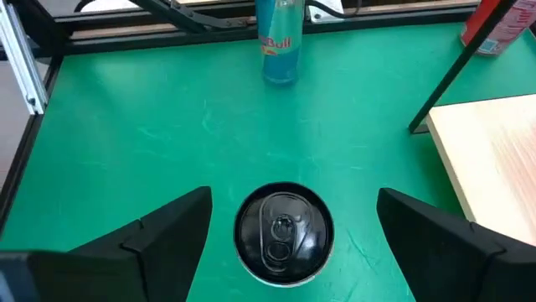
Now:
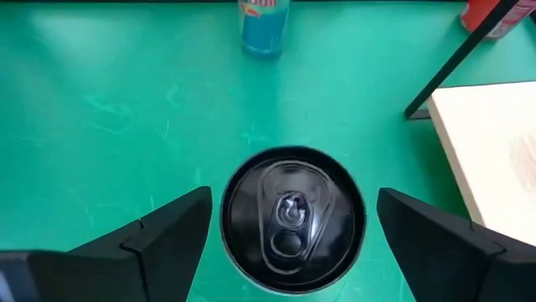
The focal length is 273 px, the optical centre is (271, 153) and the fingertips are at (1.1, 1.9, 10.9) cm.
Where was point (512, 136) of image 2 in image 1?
[503, 145]
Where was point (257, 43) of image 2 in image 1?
[276, 75]
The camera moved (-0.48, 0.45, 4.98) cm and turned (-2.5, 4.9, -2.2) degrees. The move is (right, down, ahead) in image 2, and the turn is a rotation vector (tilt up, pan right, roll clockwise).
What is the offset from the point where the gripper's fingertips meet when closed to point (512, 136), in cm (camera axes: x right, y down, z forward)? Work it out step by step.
Match in image 1: (503, 145)
Lens distortion: small
With the camera's turn undone = (503, 145) rotated by (2.5, -4.9, 2.2) degrees = (466, 142)
Disparity in x = 466 - 512 = -46 px
Pixels from centre = 466 - 271 = 195 px
Depth = (focal length * move right - pixels from centre * move ahead) / disparity = (273 * (-0.48) - 195 * 4.98) / (-46) = (-131.04 - 971.1) / (-46) = -1102.14 / (-46) = 24.0 cm
Right of the camera: about 21.5 cm
Down from the camera: about -1.6 cm
Offset = (right, down, depth) - fingertips = (21.5, -1.6, 24.0) - (1.1, 1.9, 10.9) = (20.4, -3.5, 13.1) cm
Would the fingertips close on that exact spot? no
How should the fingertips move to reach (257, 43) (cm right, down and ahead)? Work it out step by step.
Match in image 1: (276, 75)
Lens distortion: small
With the camera's turn undone = (276, 75) rotated by (2.5, -4.9, 2.2) degrees = (256, 62)
Disparity in y = 62 - 43 = 19 px
Pixels from centre = 62 - 153 = -91 px
Depth = (focal length * move down - pixels from centre * move ahead) / disparity = (273 * 0.45 - (-91) * 4.98) / 19 = (122.85 - (-453.18)) / 19 = 576.03 / 19 = 30.3 cm
Right of the camera = (x - centre x) * depth / focal length = (257 - 271) * 30.3 / 273 = -1.6 cm
Down from the camera = (y - centre y) * depth / focal length = (43 - 153) * 30.3 / 273 = -12.2 cm
Offset = (right, down, depth) - fingertips = (-1.6, -12.2, 30.3) - (1.1, 1.9, 10.9) = (-2.7, -14.1, 19.4) cm
Would the fingertips close on that exact spot? no
